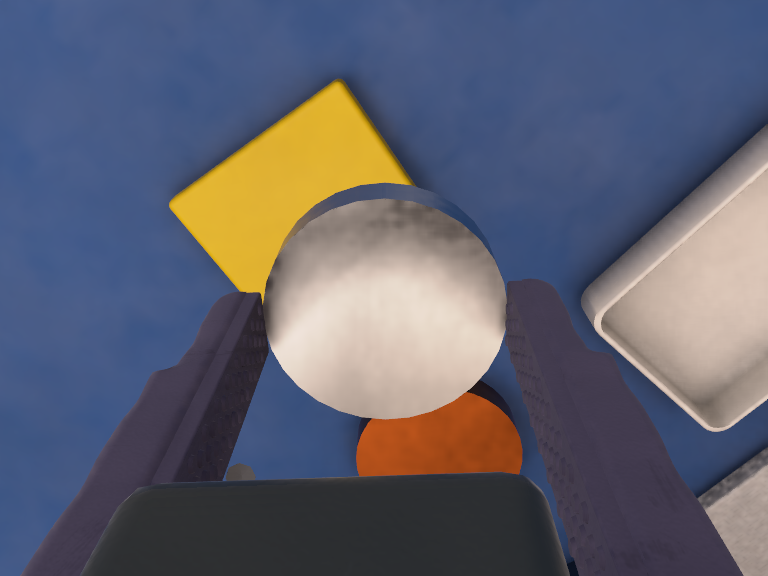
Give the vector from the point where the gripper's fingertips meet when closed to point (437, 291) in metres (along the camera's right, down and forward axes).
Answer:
(0.013, -0.006, -0.004)

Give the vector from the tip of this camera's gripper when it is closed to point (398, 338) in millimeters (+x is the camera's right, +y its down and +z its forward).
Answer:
(3, 6, 2)

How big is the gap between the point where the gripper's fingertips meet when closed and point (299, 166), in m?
0.16

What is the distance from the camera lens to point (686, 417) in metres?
0.38

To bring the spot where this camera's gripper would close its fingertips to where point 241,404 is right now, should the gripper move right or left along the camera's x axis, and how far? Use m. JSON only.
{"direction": "left", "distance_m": 0.030}

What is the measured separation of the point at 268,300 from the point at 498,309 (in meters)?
0.06

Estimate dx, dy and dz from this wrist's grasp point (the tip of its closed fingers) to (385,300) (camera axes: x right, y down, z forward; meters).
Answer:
(0.000, -0.004, -0.003)

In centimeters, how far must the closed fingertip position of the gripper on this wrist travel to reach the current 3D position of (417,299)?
0.9

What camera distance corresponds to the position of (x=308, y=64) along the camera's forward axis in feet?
1.00

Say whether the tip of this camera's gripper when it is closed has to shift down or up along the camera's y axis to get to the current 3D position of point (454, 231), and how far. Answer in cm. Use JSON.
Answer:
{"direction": "up", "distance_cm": 2.0}

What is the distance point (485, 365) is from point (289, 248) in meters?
0.06

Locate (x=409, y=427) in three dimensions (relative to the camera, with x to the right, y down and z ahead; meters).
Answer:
(0.014, 0.074, 0.362)

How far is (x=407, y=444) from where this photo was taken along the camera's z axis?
0.37m

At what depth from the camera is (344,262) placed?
0.16 meters

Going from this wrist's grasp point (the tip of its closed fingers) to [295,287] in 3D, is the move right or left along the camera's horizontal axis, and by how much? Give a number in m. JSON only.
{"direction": "left", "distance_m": 0.022}

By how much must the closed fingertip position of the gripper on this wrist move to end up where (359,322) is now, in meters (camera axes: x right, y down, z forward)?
(-0.006, 0.001, 0.000)

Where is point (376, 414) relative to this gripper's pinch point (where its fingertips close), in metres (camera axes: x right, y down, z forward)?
(-0.002, 0.026, 0.011)

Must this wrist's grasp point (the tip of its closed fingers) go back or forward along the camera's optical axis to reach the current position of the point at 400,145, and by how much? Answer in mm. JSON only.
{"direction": "forward", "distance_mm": 151}

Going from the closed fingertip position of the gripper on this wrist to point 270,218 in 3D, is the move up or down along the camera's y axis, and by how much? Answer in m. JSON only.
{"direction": "up", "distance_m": 0.040}

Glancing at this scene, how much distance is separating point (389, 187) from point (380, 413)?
0.06 metres
